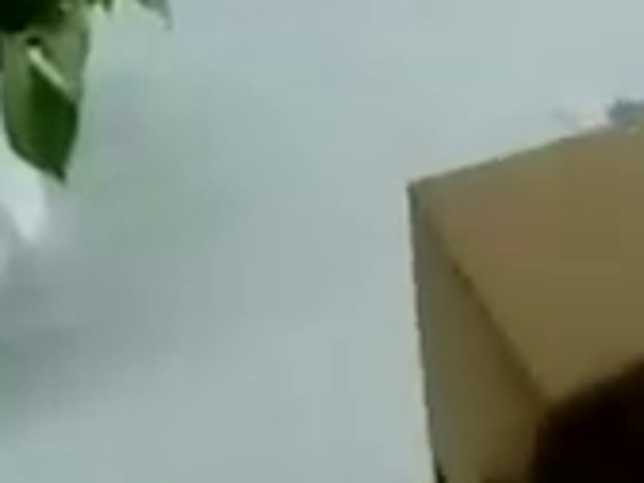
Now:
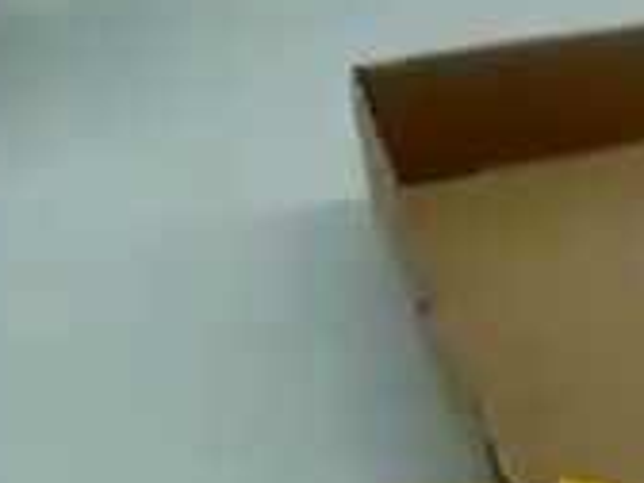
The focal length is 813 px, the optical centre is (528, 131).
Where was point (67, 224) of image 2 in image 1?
[134, 464]
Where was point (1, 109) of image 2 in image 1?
[69, 390]
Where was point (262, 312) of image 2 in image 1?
out of view
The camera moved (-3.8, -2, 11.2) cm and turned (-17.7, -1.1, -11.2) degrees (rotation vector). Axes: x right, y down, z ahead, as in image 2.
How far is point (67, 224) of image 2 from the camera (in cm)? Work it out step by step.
Match in image 1: (134, 464)
Lens distortion: too large to triangulate
Estimated depth ≈ 24.2 cm
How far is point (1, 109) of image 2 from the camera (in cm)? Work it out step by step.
Match in image 1: (69, 390)
Lens distortion: too large to triangulate
Estimated depth ≈ 26.7 cm
